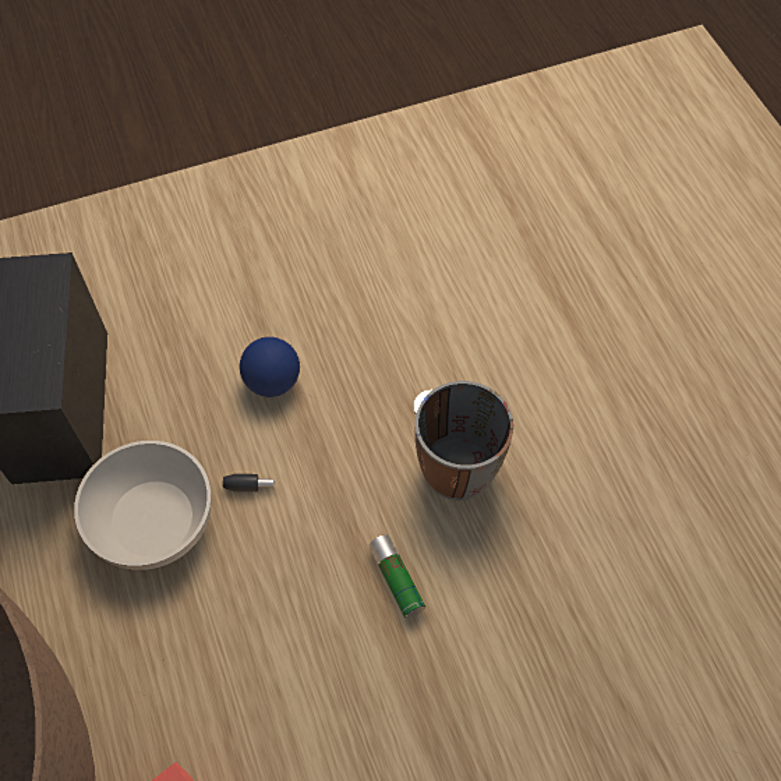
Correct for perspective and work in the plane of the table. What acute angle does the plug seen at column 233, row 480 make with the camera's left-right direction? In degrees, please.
1
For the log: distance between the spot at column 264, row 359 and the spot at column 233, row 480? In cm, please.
7.9
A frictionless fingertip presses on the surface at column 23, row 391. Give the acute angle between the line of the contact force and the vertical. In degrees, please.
0
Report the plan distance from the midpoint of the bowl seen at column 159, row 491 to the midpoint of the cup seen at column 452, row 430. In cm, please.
19.5
